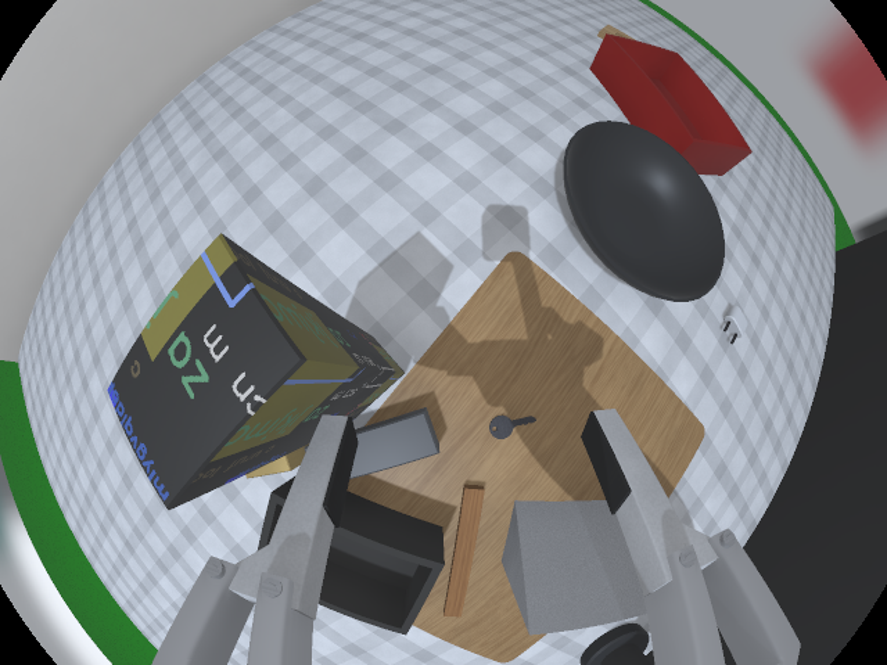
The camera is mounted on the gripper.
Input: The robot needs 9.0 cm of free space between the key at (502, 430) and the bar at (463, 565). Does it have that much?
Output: No
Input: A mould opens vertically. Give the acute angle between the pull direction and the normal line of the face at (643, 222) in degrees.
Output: 0°
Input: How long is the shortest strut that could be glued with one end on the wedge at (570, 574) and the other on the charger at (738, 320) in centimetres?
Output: 20.8 cm
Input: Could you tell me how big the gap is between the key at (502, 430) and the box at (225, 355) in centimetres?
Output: 8.0 cm
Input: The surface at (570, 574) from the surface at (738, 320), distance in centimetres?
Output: 31.9 cm
